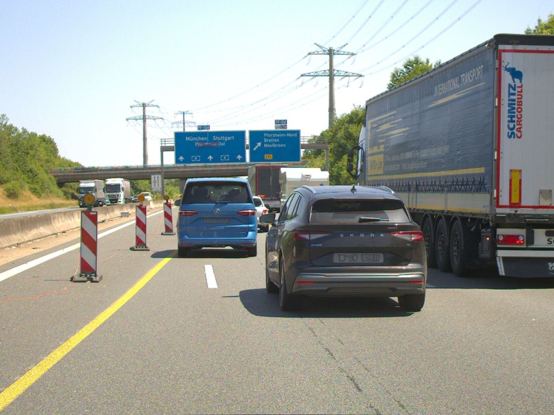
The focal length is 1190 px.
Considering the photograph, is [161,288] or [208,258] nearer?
[161,288]

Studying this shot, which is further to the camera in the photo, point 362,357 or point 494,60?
point 494,60

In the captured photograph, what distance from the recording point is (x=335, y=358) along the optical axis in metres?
10.8

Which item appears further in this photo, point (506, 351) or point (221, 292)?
point (221, 292)

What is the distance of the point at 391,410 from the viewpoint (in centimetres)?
830

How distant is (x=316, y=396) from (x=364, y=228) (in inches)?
209

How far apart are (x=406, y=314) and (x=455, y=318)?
676 millimetres

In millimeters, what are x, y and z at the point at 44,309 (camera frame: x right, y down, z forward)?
(-2959, 1288, 15121)

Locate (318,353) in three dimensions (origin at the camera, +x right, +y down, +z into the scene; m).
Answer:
(0.38, 1.36, 11.10)

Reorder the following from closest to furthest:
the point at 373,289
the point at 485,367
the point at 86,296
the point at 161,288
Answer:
the point at 485,367
the point at 373,289
the point at 86,296
the point at 161,288

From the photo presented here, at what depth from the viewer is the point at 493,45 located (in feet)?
59.9

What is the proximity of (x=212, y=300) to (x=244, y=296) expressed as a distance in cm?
70

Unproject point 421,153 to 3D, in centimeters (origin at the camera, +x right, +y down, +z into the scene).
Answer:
(315, -118, 2593)

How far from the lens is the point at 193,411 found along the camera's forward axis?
26.7 ft

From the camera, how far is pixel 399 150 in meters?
28.5

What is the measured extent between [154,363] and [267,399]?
6.73ft

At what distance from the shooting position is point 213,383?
9.34 meters

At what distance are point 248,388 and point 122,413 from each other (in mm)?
1380

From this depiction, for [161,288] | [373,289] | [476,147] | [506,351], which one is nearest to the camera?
[506,351]

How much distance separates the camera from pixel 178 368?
10184 mm

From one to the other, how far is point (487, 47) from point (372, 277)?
7165mm

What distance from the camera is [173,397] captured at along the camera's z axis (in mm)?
8733

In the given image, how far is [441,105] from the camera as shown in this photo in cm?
2389
